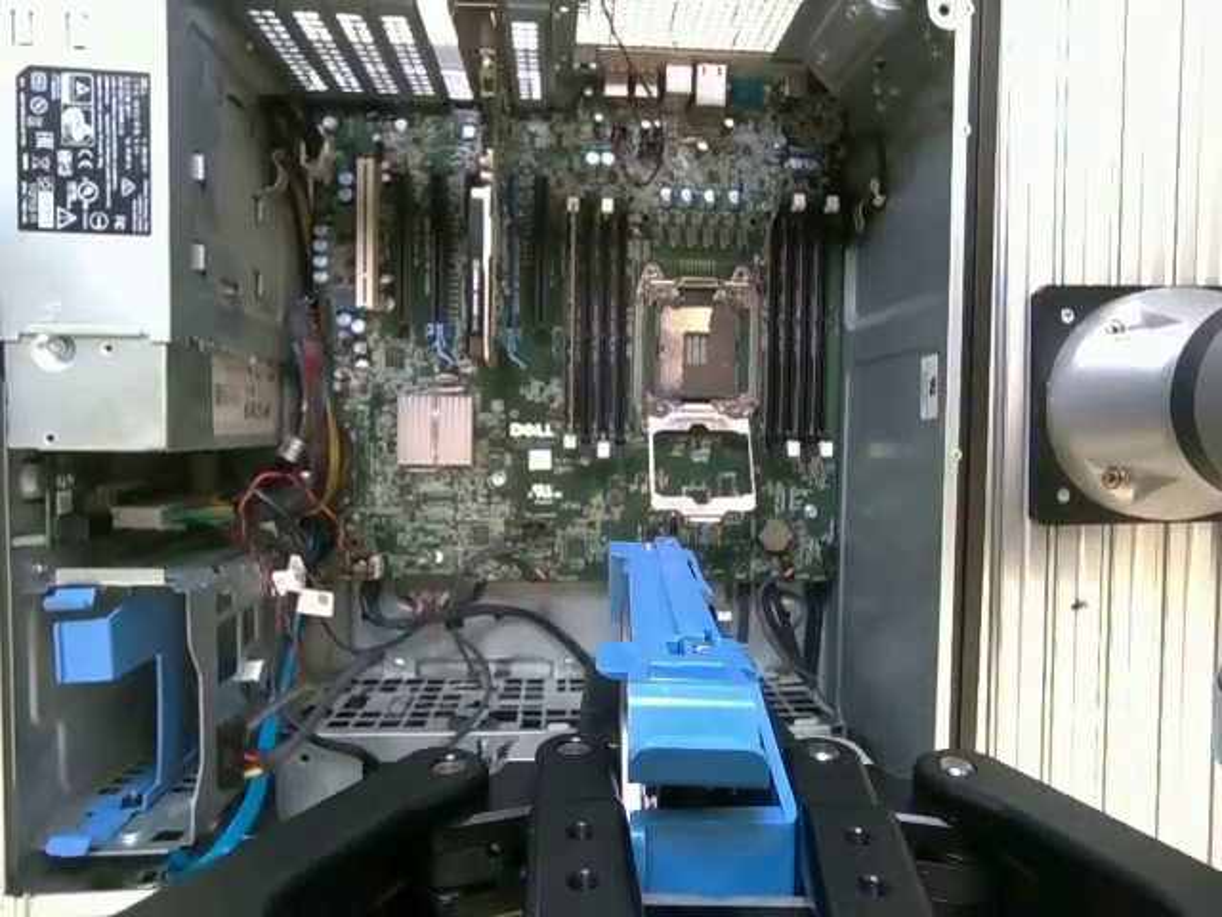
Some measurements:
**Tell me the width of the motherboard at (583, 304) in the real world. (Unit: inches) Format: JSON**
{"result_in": 12.3}

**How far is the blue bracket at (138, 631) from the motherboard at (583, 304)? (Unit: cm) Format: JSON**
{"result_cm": 29.0}

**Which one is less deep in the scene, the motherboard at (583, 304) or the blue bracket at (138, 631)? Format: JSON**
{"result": "blue bracket"}

